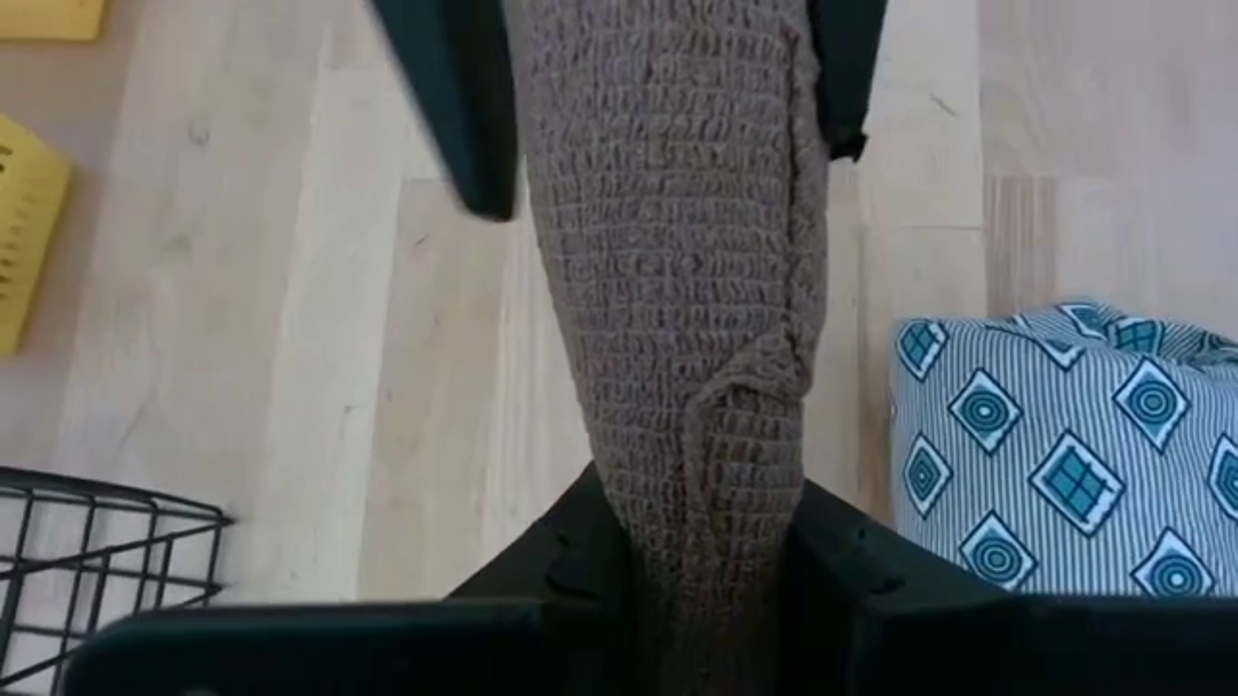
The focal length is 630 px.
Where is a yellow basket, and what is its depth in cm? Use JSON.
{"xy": [35, 167], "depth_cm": 26.6}
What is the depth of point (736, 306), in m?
0.07
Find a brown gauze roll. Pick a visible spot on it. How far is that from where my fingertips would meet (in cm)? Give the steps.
Where the fingertips would meet: pixel (682, 462), depth ≈ 11.0 cm
Brown gauze roll: pixel (677, 147), depth ≈ 6.9 cm
Ahead = object depth − fingertip depth = 6.9 − 11.0 = -4.1 cm
Right of the fingertips ≈ -0.4 cm
Down from the fingertips ≈ -4.2 cm
Total distance = √(ahead² + right² + down²) = √((-4.1)² + (-0.4)² + (-4.2)²) = 5.9 cm
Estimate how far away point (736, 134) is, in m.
0.07
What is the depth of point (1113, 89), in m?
0.25
